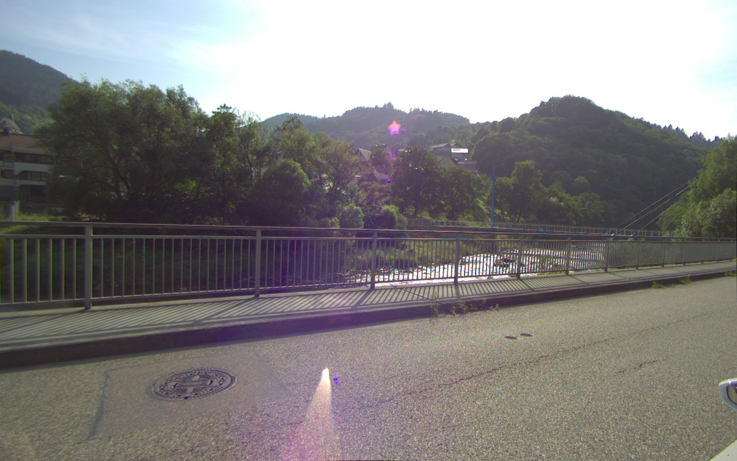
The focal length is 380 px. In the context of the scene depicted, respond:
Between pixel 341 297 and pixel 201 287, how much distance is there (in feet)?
7.65

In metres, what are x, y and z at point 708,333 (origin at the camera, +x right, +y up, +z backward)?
(5.32, -1.51, -5.96)

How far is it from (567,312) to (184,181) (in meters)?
44.5

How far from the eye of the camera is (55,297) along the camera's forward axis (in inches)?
206

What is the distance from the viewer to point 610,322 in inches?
253

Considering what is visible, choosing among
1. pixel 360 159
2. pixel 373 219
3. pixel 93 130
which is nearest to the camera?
pixel 93 130

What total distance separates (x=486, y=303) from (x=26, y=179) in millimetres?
73955

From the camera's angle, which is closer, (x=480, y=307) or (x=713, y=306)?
(x=480, y=307)

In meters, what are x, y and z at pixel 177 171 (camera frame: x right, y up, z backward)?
(-19.76, 6.04, -38.62)

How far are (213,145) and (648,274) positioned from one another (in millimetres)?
41143

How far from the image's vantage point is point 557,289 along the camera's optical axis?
8.97 metres

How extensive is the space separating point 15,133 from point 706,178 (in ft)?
341

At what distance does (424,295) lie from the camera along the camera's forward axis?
289 inches

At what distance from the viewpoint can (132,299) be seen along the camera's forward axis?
5.82 metres

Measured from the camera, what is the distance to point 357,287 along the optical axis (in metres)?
7.67

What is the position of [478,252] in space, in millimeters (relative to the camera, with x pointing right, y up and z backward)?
(2732, -485, -9628)

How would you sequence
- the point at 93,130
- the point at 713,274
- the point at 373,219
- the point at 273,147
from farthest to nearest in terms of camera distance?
the point at 373,219 > the point at 273,147 > the point at 93,130 > the point at 713,274

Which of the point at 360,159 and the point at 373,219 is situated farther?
the point at 373,219

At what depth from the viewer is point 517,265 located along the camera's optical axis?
10.4 m

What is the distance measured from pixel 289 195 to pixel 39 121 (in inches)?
906

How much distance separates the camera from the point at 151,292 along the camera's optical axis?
229 inches

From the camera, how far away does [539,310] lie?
709 centimetres

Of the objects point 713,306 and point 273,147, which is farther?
point 273,147
